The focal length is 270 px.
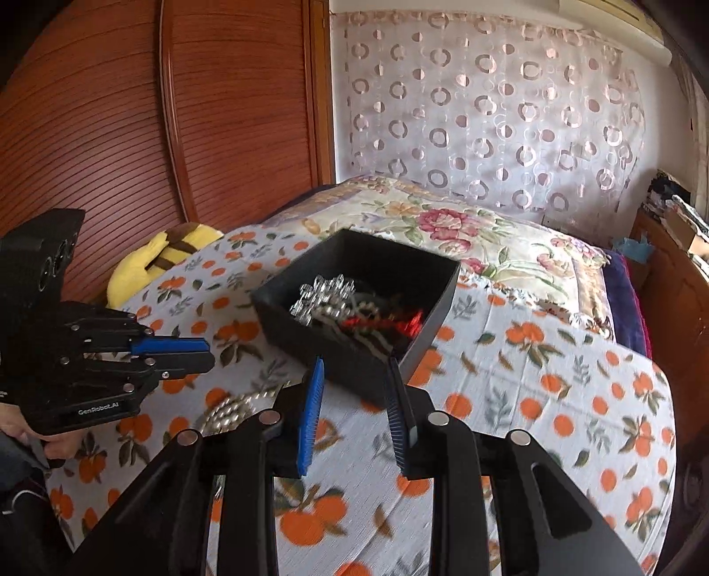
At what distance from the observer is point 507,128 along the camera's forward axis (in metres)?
1.341

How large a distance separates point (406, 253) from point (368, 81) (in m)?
2.107

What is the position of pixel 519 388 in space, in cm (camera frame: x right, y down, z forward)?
(13.5, 7.3, 18.3)

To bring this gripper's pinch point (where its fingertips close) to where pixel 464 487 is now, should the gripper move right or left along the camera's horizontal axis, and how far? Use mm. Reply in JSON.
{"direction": "right", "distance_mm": 25}

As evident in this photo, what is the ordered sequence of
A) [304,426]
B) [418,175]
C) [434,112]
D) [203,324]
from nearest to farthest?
[304,426] → [203,324] → [434,112] → [418,175]

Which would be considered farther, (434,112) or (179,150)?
(434,112)

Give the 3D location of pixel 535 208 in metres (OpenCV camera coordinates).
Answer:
(1.299, -0.647, 1.548)

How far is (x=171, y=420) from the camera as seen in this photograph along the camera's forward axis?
6.69 inches

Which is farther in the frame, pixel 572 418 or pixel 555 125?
pixel 555 125

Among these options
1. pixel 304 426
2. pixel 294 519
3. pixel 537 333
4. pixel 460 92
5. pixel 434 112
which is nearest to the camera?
pixel 304 426

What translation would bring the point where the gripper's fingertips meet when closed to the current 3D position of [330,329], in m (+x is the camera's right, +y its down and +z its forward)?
(-0.019, -0.012, 0.087)

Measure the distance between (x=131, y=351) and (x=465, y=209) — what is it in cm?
127.2

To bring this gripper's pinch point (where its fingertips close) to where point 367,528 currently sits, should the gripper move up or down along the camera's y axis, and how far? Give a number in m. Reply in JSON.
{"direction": "down", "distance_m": 0.098}

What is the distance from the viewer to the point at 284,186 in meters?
1.137

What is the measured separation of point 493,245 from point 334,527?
989 millimetres

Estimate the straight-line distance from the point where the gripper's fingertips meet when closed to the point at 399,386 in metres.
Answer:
0.037

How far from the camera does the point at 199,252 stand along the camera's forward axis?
377 mm

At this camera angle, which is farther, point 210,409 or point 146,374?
point 210,409

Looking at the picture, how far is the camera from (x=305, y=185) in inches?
49.36

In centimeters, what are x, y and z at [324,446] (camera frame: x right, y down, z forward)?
(-1.9, 9.8, 16.3)

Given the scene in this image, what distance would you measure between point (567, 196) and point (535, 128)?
0.513 m

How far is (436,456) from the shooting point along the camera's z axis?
0.215 ft

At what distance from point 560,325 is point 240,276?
375 millimetres

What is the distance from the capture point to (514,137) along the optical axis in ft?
4.432

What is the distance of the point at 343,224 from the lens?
0.973 meters

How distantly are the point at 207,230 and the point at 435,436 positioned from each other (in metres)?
0.671

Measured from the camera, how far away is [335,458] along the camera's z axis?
0.156 m
